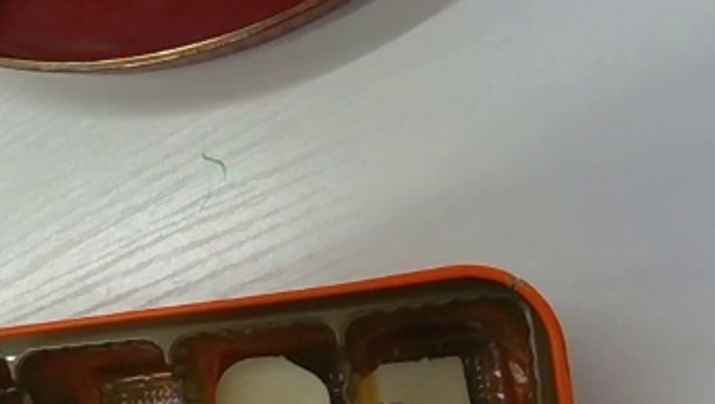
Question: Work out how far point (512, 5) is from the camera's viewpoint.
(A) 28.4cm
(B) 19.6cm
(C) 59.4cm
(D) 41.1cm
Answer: A

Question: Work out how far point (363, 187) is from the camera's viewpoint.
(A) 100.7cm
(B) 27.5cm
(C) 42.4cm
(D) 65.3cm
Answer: B

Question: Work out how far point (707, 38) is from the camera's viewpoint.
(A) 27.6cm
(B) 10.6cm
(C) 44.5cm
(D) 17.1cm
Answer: A

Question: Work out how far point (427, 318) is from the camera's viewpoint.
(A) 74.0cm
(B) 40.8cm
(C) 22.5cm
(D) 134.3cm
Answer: C

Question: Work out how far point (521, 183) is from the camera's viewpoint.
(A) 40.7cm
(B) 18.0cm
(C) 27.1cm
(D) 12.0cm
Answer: C

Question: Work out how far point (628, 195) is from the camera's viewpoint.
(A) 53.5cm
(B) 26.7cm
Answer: B

